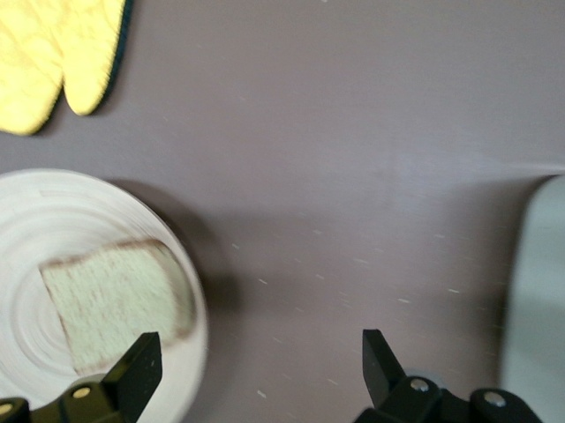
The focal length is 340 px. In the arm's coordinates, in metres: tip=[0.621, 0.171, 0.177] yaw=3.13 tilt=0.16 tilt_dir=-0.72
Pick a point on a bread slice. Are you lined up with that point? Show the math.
Bread slice: at (120, 291)
Going straight down, the gripper lands at: (293, 269)
Error right in the picture ≈ -0.164 m
Error up in the picture ≈ -0.016 m
Picture right, in the arm's axes = (cos(yaw), sin(yaw)) = (cos(3.13), sin(3.13)) = (-1.000, 0.012)
Picture up, in the arm's axes = (-sin(yaw), cos(yaw)) = (-0.012, -1.000)
Move = error right · picture right + error up · picture up = -0.164 · (-1.000, 0.012) + (-0.016) · (-0.012, -1.000) = (0.164, 0.014) m
New position = tip + move = (0.621, 0.171) + (0.164, 0.014) = (0.785, 0.185) m
Distance to move = √(0.164² + 0.014²) = 0.165 m
Lined up (within 0.02 m)? 0.165 ≥ 0.02, so no
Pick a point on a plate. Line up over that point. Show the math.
Plate: at (57, 213)
Going straight down, the gripper lands at: (293, 269)
Error right in the picture ≈ -0.229 m
Error up in the picture ≈ 0.060 m
Picture right, in the arm's axes = (cos(yaw), sin(yaw)) = (cos(3.13), sin(3.13)) = (-1.000, 0.012)
Picture up, in the arm's axes = (-sin(yaw), cos(yaw)) = (-0.012, -1.000)
Move = error right · picture right + error up · picture up = -0.229 · (-1.000, 0.012) + 0.060 · (-0.012, -1.000) = (0.228, -0.063) m
New position = tip + move = (0.621, 0.171) + (0.228, -0.063) = (0.849, 0.108) m
Distance to move = √(0.228² + (-0.063)²) = 0.237 m
Lined up to begin with (within 0.02 m)? 0.237 ≥ 0.02, so no
